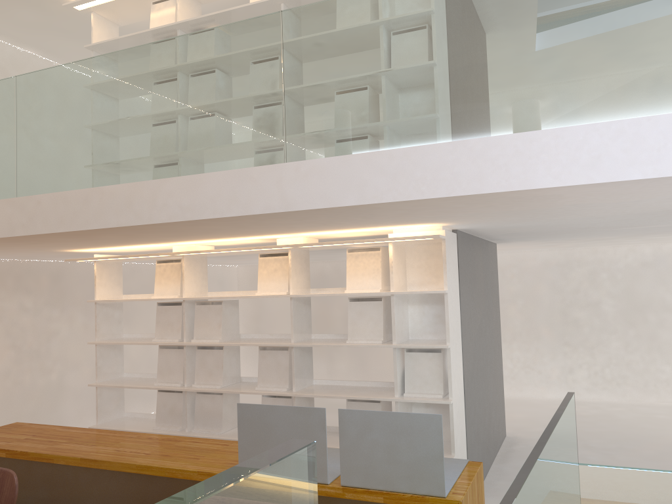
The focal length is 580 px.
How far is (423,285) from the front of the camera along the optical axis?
12.8 ft

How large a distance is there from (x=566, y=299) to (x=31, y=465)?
5.97 metres

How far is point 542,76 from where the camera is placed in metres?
2.32

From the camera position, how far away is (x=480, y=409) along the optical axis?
431 centimetres

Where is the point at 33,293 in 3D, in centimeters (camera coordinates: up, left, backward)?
(-40, 294, -565)

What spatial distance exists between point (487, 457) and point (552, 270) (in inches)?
133

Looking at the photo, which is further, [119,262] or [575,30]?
[119,262]

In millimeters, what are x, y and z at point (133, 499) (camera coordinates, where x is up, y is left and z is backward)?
(-1271, 1038, -2985)

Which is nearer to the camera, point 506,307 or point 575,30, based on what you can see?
point 575,30

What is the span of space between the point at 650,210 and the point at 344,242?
67.6 inches

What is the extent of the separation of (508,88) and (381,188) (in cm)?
65

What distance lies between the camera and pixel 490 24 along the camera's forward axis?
7.89 ft

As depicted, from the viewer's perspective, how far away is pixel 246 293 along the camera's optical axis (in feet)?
14.7

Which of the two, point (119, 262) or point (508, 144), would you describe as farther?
point (119, 262)

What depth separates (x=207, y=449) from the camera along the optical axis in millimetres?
3181

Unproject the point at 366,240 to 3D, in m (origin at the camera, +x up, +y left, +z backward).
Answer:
(0.07, -0.19, -3.59)

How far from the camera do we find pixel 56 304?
5890mm

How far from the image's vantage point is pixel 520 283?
24.1ft

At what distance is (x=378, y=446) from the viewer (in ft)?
8.09

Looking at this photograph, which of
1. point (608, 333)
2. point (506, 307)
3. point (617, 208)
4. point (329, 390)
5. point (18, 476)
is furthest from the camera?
point (506, 307)

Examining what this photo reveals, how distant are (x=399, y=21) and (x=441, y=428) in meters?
1.75

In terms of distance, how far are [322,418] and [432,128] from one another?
1352 mm

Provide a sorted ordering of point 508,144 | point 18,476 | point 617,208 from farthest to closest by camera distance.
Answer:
point 18,476, point 617,208, point 508,144
